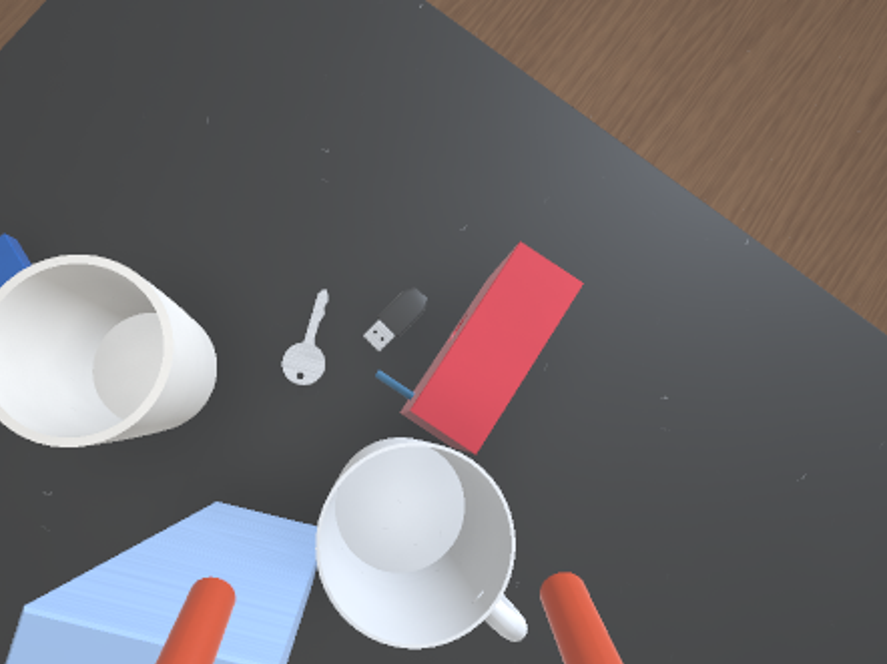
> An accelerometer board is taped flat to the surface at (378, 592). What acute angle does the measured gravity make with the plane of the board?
1°.
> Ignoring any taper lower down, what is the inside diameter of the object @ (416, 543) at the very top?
6.9 cm.
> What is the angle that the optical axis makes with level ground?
78°.
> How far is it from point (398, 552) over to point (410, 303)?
13.0 cm.
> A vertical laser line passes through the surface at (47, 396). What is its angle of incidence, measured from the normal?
87°.
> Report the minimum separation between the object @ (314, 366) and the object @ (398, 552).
4.4 cm.
